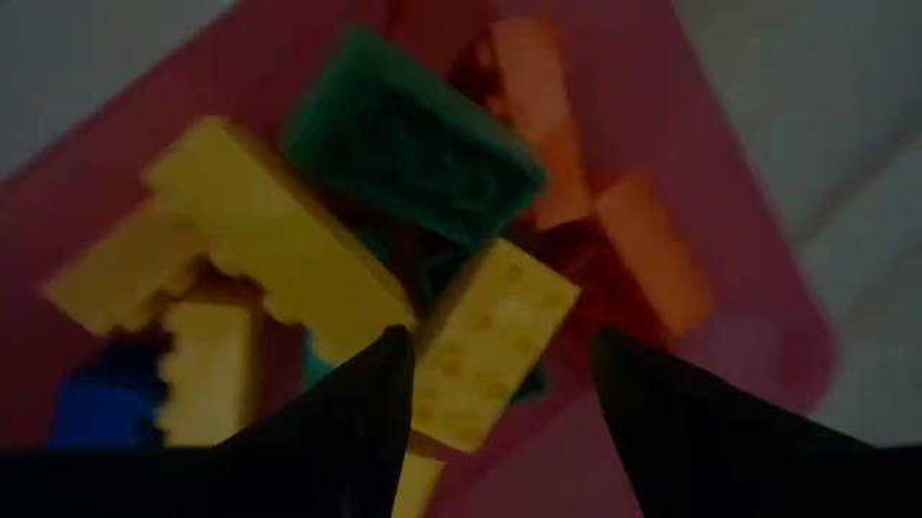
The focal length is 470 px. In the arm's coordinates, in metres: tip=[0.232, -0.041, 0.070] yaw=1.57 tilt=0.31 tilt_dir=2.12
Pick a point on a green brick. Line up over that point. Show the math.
Green brick: at (411, 137)
Going straight down, the gripper lands at: (472, 309)
Error right in the picture ≈ -0.020 m
Error up in the picture ≈ 0.048 m
Picture right, in the arm's axes = (cos(yaw), sin(yaw)) = (cos(1.57), sin(1.57)) = (0.001, 1.000)
Picture up, in the arm's axes = (-sin(yaw), cos(yaw)) = (-1.000, 0.001)
Move = error right * picture right + error up * picture up = -0.020 * (0.001, 1.000) + 0.048 * (-1.000, 0.001) = (-0.048, -0.020) m
New position = tip + move = (0.232, -0.041) + (-0.048, -0.020) = (0.184, -0.061) m
Length of the move = sqrt((-0.048)^2 + (-0.020)^2) = 0.052 m
Lined up before the move (within 0.02 m)? 0.052 >= 0.02, so no
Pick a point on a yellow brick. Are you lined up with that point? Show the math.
Yellow brick: at (487, 346)
Going straight down, the gripper lands at: (472, 309)
Error right in the picture ≈ 0.005 m
Error up in the picture ≈ -0.012 m
Picture right, in the arm's axes = (cos(yaw), sin(yaw)) = (cos(1.57), sin(1.57)) = (0.001, 1.000)
Picture up, in the arm's axes = (-sin(yaw), cos(yaw)) = (-1.000, 0.001)
Move = error right * picture right + error up * picture up = 0.005 * (0.001, 1.000) + (-0.012) * (-1.000, 0.001) = (0.012, 0.005) m
New position = tip + move = (0.232, -0.041) + (0.012, 0.005) = (0.244, -0.036) m
Length of the move = sqrt(0.012^2 + 0.005^2) = 0.013 m
Lined up (within 0.02 m)? 0.013 < 0.02, so yes
